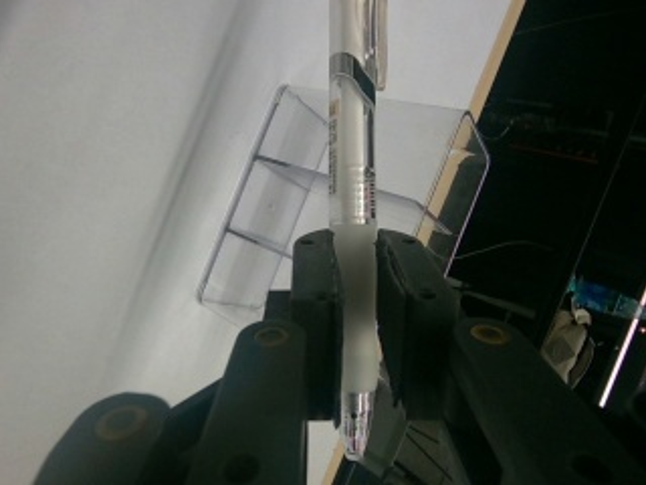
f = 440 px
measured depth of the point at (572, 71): 1.70 meters
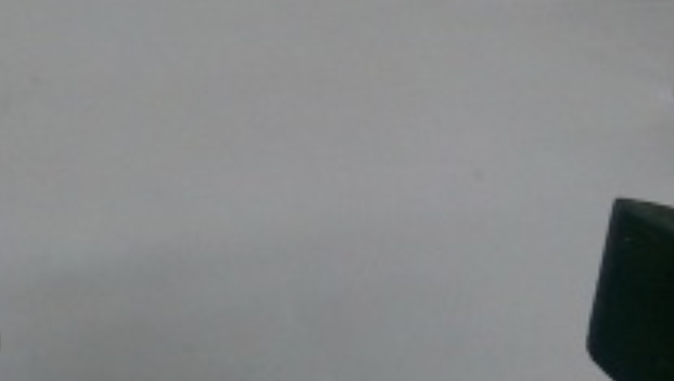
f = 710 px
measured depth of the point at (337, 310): 0.18 meters
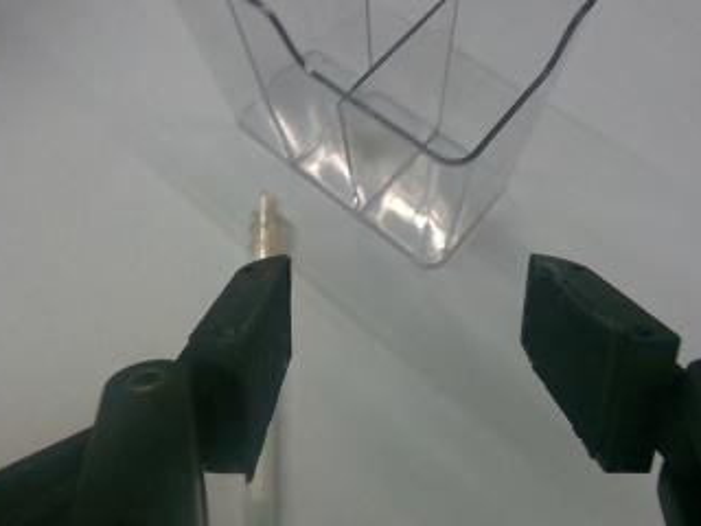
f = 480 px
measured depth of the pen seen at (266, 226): 0.22 meters
